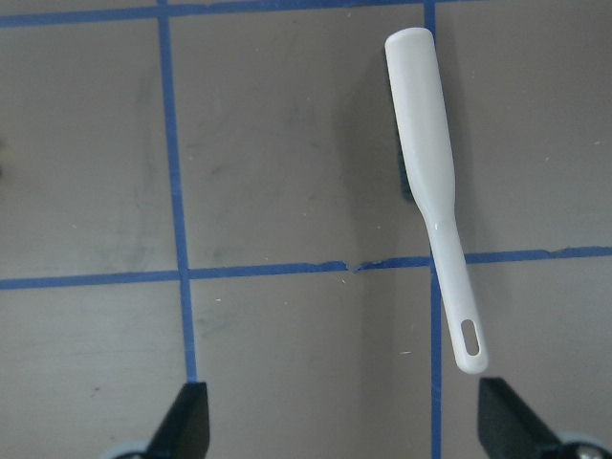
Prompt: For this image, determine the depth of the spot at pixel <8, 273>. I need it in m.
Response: ~0.418m

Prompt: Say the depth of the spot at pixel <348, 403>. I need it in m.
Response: ~0.439m

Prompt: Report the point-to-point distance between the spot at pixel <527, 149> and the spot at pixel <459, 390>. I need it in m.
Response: ~0.242m

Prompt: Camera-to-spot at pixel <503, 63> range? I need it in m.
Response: ~0.400m

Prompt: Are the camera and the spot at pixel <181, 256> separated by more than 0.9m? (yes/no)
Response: no

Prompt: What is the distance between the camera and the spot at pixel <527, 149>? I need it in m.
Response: ~0.410m

